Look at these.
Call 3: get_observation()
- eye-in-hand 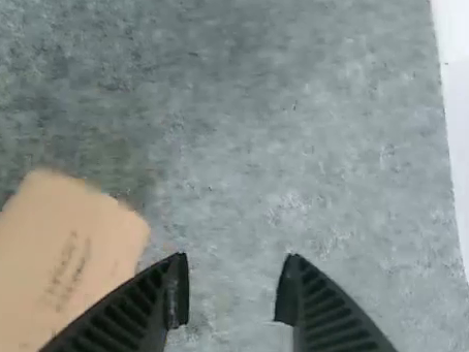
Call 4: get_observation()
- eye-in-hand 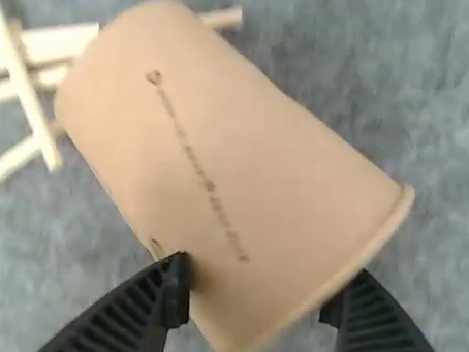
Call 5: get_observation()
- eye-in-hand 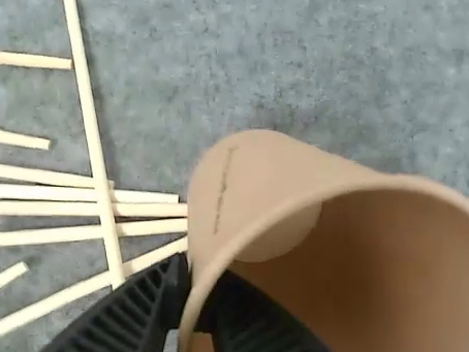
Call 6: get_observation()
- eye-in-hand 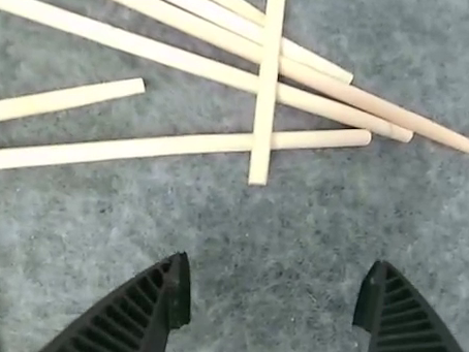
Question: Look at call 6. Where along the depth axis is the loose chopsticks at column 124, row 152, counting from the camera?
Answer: 5.6 inches.

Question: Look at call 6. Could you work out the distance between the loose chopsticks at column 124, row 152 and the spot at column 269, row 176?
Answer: 1.8 inches.

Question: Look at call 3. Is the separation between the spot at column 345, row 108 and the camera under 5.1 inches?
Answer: No.

